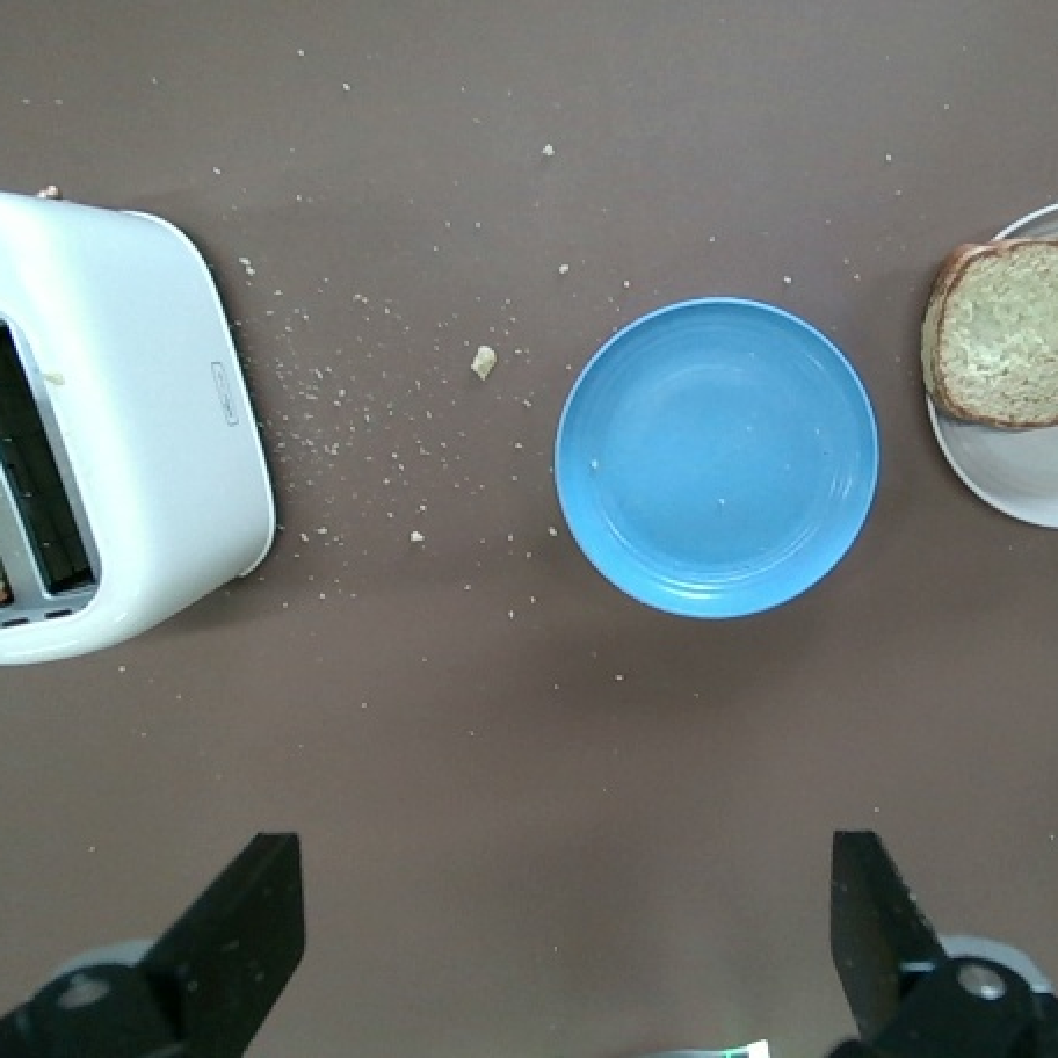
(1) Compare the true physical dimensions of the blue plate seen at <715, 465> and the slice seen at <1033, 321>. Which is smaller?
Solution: The slice
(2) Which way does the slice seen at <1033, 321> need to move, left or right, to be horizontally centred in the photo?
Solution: Left
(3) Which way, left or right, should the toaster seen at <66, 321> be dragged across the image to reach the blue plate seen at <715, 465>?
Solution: Right
